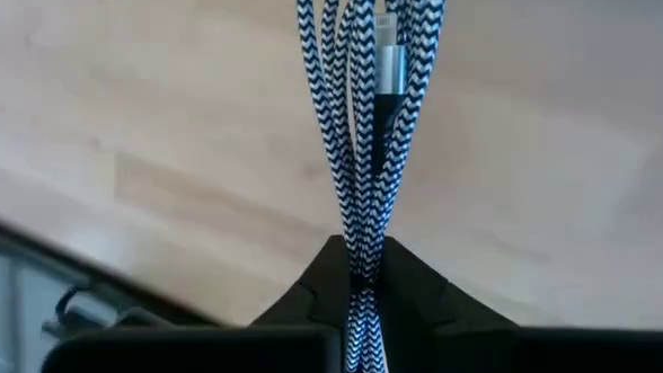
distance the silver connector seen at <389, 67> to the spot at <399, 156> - 19 millimetres
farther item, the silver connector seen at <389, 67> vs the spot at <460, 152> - The spot at <460, 152>
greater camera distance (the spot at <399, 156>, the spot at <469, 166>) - The spot at <469, 166>
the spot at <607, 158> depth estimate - 157 millimetres
